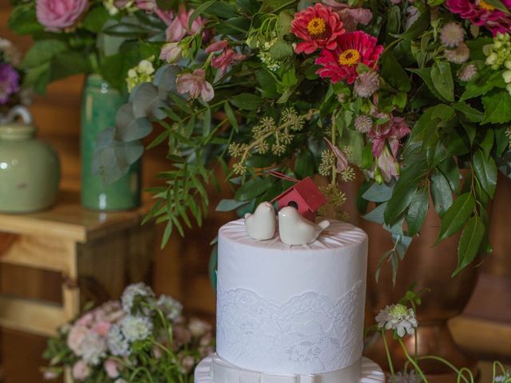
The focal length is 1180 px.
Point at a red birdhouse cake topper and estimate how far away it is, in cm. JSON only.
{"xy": [301, 196], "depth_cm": 129.5}
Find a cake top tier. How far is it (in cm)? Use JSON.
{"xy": [321, 242], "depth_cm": 126.7}
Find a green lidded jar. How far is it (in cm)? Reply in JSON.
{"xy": [90, 130], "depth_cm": 186.9}
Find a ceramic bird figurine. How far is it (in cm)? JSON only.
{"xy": [298, 227], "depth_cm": 124.6}
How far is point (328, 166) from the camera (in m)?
1.337
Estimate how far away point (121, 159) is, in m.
1.504
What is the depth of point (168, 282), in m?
2.081
